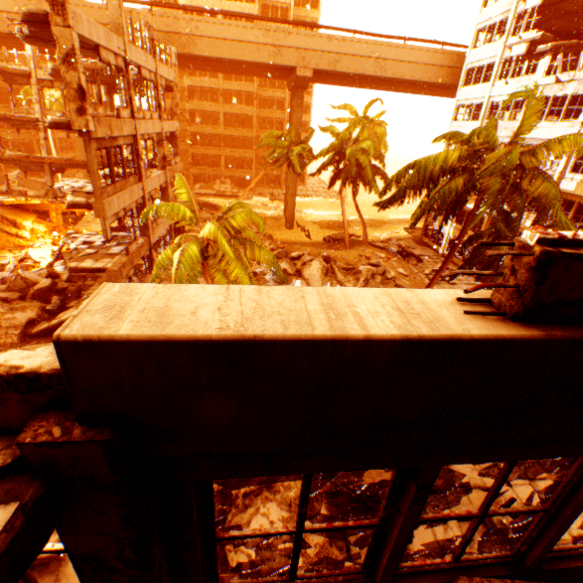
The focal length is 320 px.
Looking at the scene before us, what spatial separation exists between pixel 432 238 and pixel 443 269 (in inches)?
976

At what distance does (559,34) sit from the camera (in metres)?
28.9

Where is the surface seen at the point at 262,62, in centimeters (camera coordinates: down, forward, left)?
(-2243, 3061, 276)

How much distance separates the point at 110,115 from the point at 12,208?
11974 mm

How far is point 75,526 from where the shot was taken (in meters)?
1.56

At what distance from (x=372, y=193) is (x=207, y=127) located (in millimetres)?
36853

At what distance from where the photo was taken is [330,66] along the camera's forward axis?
3119 centimetres

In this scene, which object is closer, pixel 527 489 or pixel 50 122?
pixel 527 489

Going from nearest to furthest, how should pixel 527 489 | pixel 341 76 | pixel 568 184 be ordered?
pixel 527 489 → pixel 568 184 → pixel 341 76

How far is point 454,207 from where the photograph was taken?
41.1 feet

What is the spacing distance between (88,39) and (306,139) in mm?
23065

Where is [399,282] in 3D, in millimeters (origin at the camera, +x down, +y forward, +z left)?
(-693, 23395, -8073)

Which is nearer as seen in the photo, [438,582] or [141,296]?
[141,296]

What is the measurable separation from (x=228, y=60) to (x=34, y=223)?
22947 millimetres

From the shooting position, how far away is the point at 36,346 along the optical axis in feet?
4.88

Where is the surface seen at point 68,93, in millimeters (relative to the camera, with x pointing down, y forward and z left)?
(-6807, 10949, 7659)

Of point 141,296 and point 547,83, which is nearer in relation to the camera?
point 141,296

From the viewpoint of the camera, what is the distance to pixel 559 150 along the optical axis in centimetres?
1097

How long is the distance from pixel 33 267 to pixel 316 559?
22.5 m

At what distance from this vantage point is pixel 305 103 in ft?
185

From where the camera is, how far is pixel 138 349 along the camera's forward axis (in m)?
1.21

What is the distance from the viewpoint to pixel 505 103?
12311 millimetres

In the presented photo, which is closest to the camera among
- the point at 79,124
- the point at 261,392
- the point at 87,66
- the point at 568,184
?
the point at 261,392
